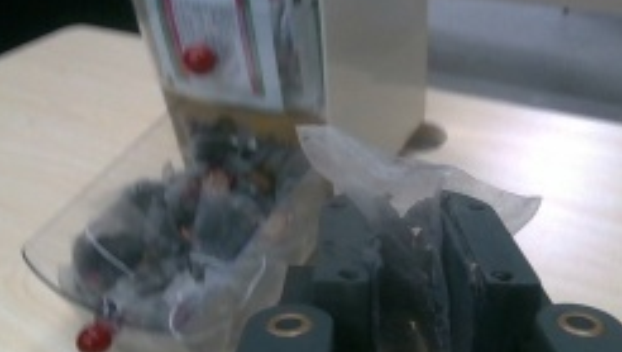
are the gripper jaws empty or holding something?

They're holding a clear plastic packet.

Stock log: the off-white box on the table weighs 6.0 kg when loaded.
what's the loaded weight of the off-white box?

It weighs 6.0 kg loaded.

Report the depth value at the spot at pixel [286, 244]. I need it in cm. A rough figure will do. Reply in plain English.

As far as I can tell, the spot at pixel [286, 244] is 31 centimetres from the camera.

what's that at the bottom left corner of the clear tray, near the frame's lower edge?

It's a small, shiny red ball-shaped piece.

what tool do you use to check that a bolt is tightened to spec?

A torque wrench

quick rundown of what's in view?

A dark gripper is holding a clear plastic packet over a light wood-look table. Behind it is an off-white box with a clear tray in front, heaped with dark items in clear wrapping. Two small red round pieces are visible, and the image is blurry.

